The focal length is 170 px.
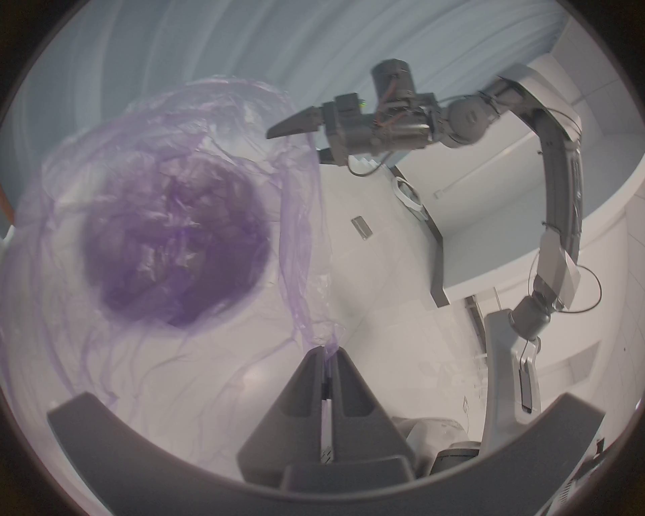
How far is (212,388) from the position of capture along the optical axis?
0.25m

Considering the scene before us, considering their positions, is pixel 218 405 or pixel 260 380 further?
pixel 260 380

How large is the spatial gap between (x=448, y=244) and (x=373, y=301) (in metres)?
1.36

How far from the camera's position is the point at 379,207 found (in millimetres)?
1063

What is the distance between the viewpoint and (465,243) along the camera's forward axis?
123.0 cm

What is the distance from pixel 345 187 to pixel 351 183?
92mm

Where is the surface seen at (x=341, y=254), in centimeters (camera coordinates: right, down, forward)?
(7.1, -1.5, 64.4)

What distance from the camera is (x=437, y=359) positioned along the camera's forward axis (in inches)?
30.35

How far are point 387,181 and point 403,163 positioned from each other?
48.7 cm

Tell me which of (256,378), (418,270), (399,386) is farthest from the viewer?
(418,270)

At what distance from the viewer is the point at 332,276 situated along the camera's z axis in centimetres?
57.4

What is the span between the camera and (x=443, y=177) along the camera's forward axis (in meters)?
1.46

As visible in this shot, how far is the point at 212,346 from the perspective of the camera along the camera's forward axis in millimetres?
287

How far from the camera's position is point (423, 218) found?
1568mm

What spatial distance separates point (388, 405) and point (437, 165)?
199.8cm

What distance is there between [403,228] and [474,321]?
149.2cm

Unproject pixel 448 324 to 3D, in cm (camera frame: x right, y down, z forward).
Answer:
(90.8, 47.1, 103.6)

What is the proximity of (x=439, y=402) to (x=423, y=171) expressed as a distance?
1.96 metres

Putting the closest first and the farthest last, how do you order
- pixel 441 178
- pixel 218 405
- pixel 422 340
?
1. pixel 218 405
2. pixel 422 340
3. pixel 441 178

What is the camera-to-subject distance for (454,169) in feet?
4.49

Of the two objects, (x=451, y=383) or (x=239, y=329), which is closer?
(x=239, y=329)

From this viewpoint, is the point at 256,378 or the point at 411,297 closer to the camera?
the point at 256,378

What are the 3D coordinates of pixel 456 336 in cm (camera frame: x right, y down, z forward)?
(101.0, 59.0, 104.9)
